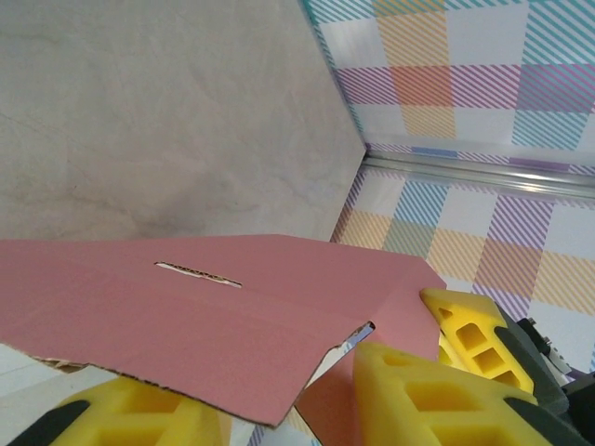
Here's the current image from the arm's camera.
> nearer the camera? the spot at (154, 32) or the spot at (325, 145)
Tell me briefly.
the spot at (154, 32)
> Camera-to-spot at (271, 345) range? Answer in a sentence.
The camera is 0.076 metres from the spot at (271, 345).
> Identify whichever of the spot at (15, 329) and the spot at (540, 154) lies farther from the camera. Tell me briefly.
Probably the spot at (540, 154).
